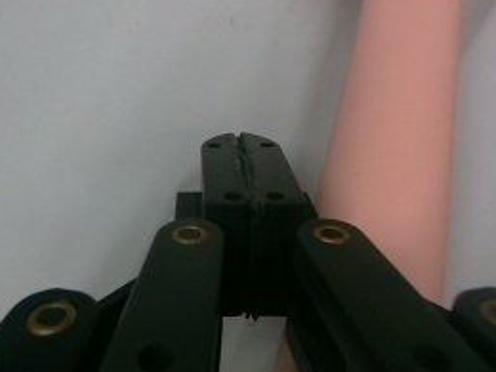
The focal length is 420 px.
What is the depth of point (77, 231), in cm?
11.6
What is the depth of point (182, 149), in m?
0.115
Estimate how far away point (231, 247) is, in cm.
8.2
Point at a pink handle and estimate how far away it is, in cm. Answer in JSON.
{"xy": [395, 102], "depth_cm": 9.0}
